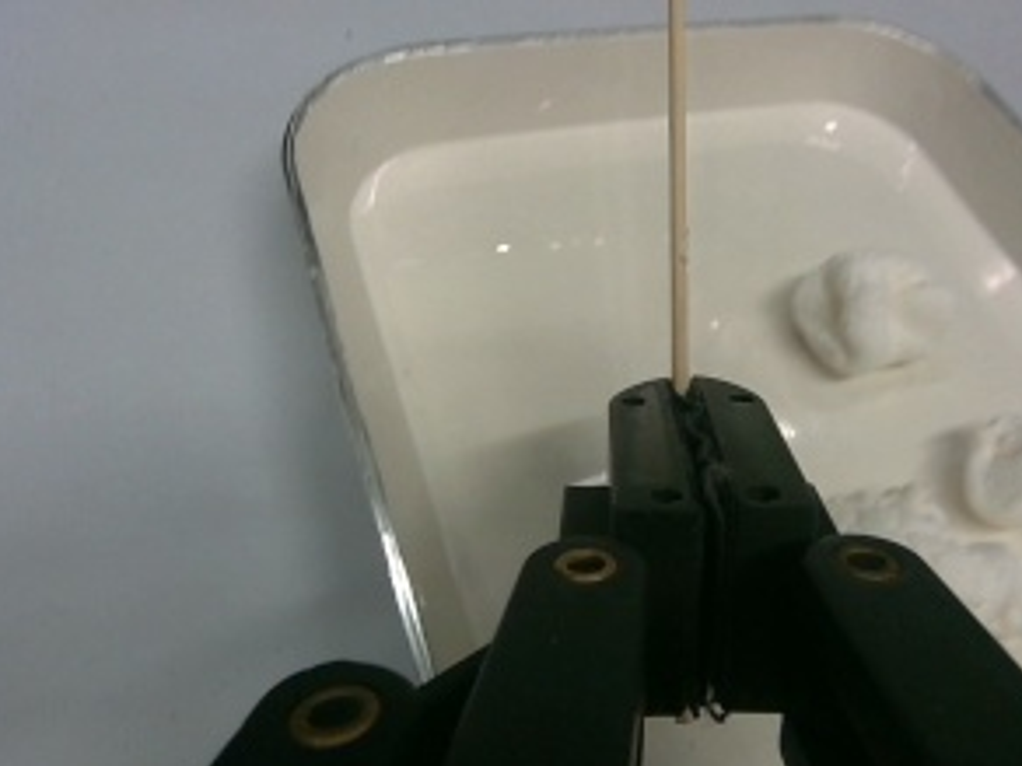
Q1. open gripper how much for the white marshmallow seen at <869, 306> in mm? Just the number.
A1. 27

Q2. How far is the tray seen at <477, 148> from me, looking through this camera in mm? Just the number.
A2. 157

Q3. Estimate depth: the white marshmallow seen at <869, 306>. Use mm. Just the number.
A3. 135

